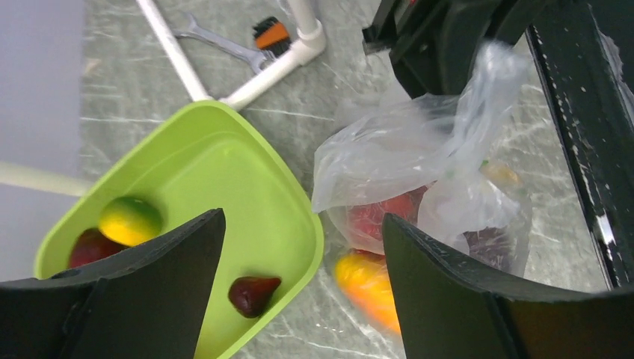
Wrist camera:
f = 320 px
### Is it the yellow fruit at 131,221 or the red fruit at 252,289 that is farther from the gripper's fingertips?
the yellow fruit

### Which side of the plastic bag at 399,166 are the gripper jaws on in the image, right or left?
left

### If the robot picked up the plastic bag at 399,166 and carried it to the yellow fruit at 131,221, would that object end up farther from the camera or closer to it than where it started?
farther

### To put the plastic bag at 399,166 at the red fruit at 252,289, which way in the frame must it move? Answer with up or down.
down

